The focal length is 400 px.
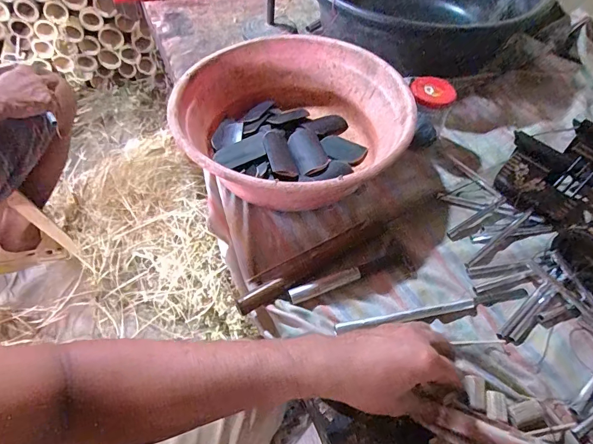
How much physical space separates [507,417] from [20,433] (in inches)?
16.52

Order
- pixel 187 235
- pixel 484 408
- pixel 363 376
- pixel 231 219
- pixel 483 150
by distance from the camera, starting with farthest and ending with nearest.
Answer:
1. pixel 187 235
2. pixel 483 150
3. pixel 231 219
4. pixel 484 408
5. pixel 363 376

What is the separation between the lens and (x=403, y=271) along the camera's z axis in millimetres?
494

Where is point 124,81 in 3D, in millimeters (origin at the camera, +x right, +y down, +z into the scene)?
(-620, -507, 1447)

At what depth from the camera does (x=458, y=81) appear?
0.707 metres

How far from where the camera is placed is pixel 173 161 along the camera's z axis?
3.260ft

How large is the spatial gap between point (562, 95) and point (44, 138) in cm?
94.9

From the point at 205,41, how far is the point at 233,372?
699 mm

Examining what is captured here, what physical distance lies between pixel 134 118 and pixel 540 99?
3.980ft

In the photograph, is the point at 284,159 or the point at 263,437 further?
the point at 284,159

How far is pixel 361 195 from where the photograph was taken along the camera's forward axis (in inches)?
22.10

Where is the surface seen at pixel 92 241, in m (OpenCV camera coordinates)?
(-0.483, 0.047, 0.946)

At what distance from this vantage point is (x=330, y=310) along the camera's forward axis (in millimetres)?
464

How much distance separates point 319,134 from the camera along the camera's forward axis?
62.3cm

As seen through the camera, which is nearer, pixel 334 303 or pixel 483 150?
pixel 334 303

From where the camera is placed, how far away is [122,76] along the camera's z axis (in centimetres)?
143.4

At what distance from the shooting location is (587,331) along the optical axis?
1.484ft

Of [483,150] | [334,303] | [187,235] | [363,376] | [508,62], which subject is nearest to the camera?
[363,376]

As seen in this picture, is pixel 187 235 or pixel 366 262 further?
pixel 187 235

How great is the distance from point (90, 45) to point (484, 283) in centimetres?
138.4

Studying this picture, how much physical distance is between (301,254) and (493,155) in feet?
1.176

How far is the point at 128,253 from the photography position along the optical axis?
966 millimetres

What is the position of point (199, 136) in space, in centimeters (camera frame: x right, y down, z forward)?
(-14.3, -12.6, 59.0)
